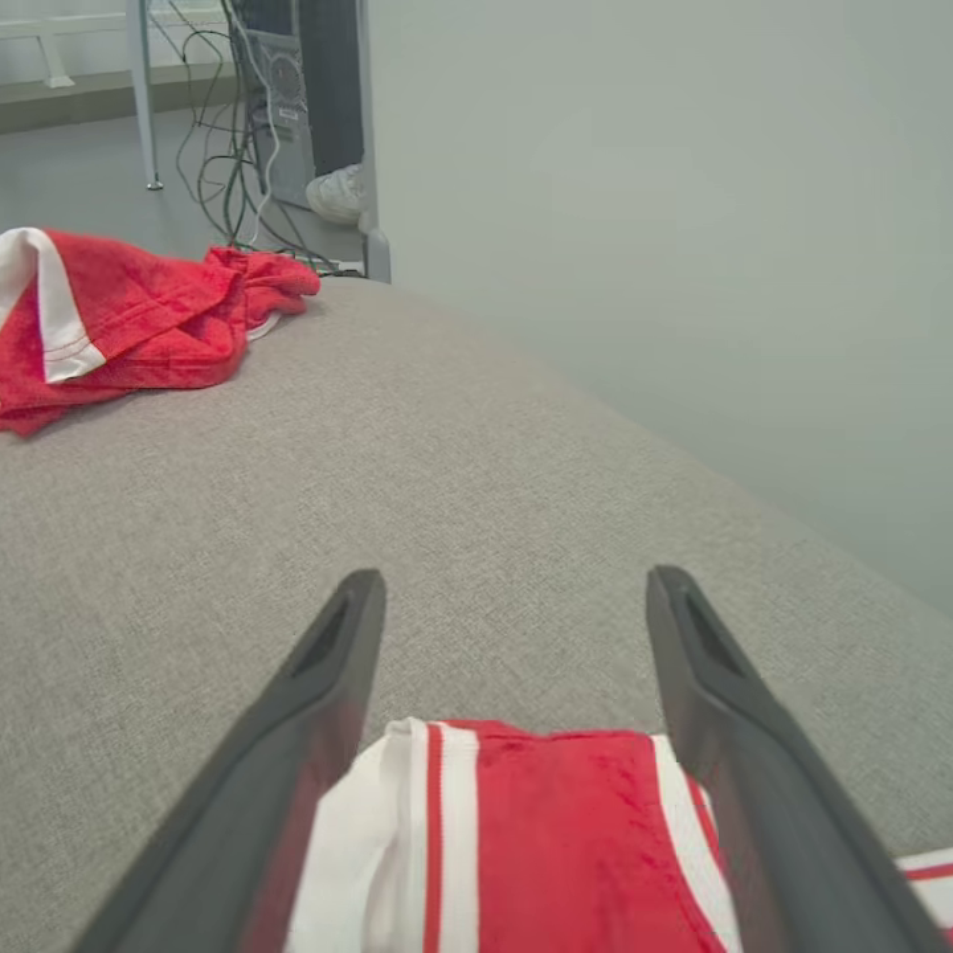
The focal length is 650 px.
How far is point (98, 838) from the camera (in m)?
0.201
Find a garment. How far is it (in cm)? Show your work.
Position in the image: (86, 319)
Endpoints: (85, 403), (89, 237)
Span in pixels = sqrt((89 - 85)**2 + (403 - 237)**2) = 166 px
Actual span ~ 8.4 cm
Depth = focal length * actual span / span in pixels = 650 * 8.4 / 166 = 32.9 cm
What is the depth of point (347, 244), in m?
1.462
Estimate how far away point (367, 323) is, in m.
0.473
